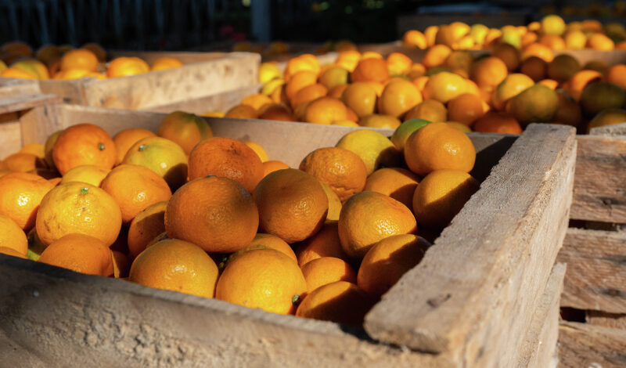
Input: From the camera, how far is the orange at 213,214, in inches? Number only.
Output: 26.9
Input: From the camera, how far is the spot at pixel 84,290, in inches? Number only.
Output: 24.7
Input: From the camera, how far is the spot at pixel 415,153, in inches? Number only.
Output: 31.4
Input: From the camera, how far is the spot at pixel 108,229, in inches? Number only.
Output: 28.9
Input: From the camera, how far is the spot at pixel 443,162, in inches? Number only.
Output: 30.7
